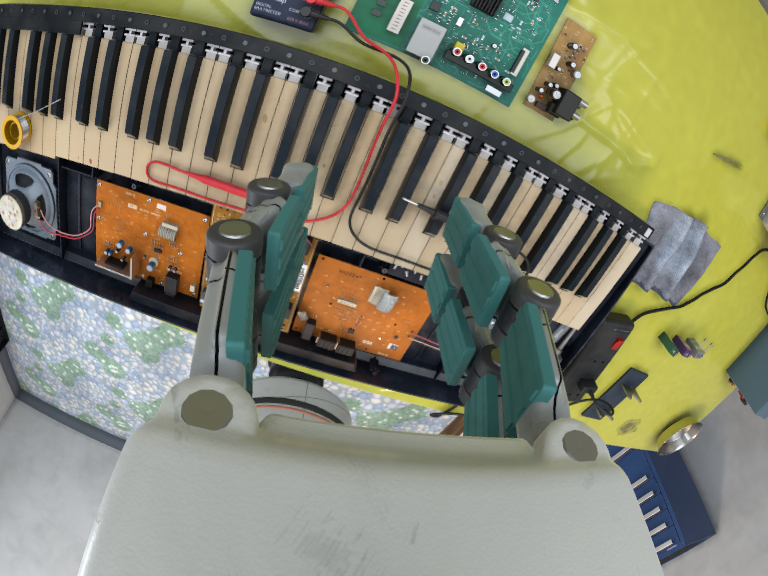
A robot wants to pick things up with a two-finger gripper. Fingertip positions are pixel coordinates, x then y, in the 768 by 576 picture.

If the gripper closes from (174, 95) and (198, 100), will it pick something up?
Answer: Yes

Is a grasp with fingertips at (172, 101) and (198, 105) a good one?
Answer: Yes

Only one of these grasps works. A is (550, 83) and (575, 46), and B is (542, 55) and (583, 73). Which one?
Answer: B

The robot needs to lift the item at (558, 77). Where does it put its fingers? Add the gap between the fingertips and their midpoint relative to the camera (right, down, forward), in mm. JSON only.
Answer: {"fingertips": [[535, 71], [588, 113]], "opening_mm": 81, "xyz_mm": [193, -211, 345]}

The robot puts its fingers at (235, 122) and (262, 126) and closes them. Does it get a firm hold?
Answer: Yes

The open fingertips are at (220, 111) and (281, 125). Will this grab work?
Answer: No

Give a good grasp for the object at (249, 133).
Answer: [[233, 116], [266, 126]]

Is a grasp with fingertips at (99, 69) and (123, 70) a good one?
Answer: Yes

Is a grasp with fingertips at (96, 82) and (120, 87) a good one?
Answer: Yes

